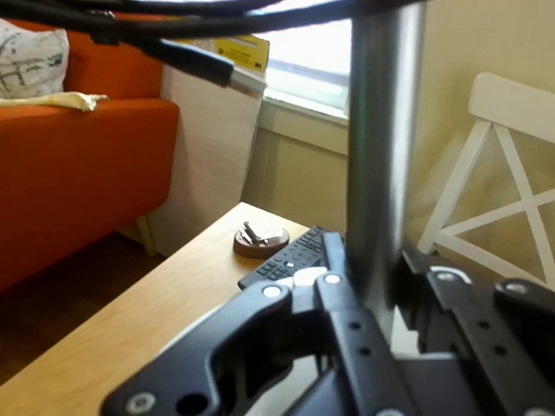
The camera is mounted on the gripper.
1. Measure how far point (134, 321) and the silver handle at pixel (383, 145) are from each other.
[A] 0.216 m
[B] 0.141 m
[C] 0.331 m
[C]
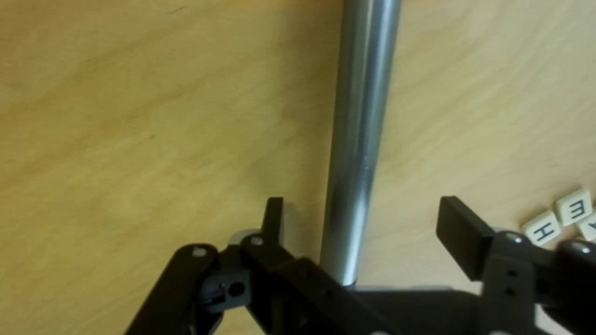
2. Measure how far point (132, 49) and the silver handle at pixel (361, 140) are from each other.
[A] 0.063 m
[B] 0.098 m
[B]
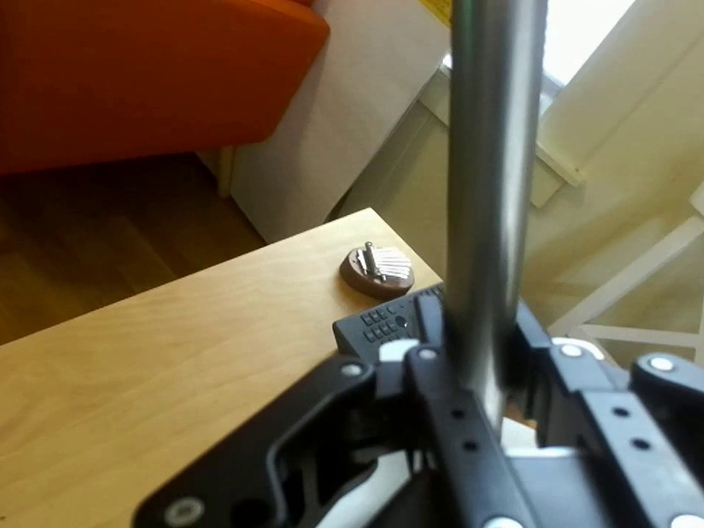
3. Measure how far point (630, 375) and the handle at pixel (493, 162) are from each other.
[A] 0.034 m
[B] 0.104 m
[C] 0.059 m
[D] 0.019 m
[C]
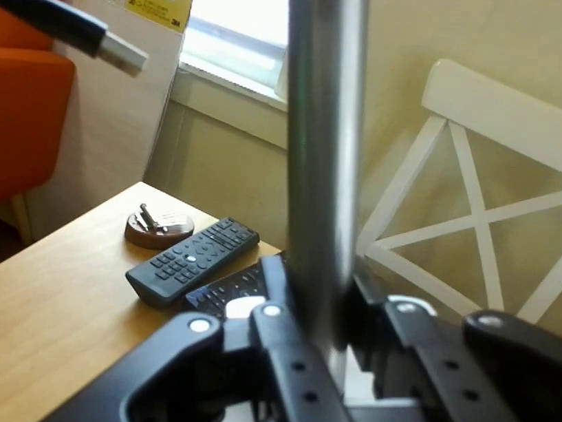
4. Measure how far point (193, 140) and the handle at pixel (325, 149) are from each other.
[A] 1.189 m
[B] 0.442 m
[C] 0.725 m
[A]
